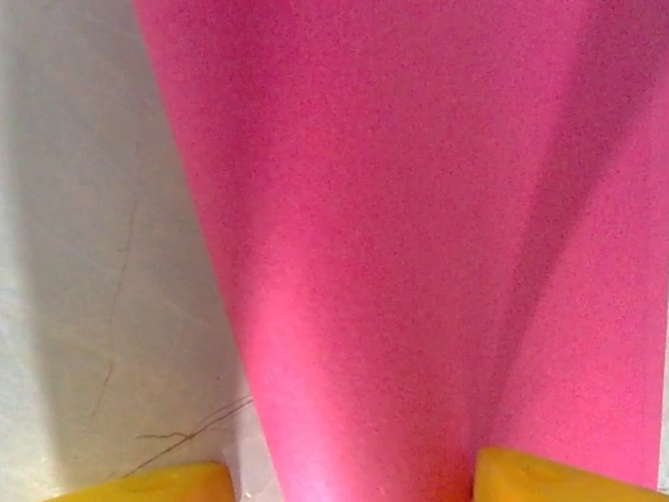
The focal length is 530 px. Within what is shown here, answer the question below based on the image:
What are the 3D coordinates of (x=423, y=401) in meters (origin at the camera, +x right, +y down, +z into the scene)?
(0.016, 0.026, 0.091)

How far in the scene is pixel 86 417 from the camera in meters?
0.08

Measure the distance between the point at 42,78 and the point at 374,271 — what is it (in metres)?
0.05

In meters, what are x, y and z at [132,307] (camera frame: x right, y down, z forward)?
(-0.029, 0.008, 0.075)

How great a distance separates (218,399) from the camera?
0.08m

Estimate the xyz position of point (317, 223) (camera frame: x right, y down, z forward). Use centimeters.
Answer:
(-0.3, -0.4, 7.8)

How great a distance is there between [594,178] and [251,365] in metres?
0.07

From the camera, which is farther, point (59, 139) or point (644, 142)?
point (644, 142)

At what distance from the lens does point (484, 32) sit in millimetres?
80

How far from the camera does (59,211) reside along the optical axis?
2.72 inches

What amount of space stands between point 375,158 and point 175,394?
48 millimetres

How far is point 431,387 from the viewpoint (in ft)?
0.30

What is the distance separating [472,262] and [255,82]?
4.5 cm

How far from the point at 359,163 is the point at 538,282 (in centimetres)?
4.1

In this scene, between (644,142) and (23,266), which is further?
(644,142)

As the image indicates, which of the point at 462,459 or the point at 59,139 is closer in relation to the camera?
the point at 59,139

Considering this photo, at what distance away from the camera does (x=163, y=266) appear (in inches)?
2.96

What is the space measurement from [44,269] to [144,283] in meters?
0.01

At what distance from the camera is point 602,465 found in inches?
4.44

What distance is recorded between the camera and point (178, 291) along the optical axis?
0.252 ft

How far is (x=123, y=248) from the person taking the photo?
7.3 centimetres
